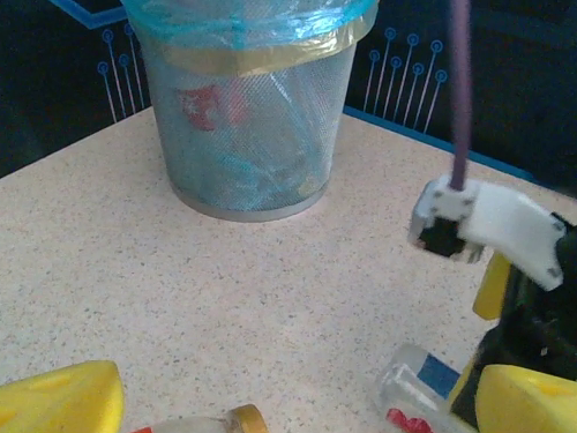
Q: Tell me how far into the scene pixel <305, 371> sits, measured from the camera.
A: Close to 15.2 in.
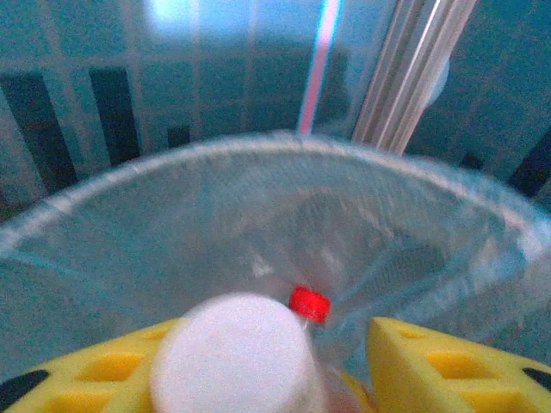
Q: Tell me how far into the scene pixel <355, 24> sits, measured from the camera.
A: Close to 9.8 in.
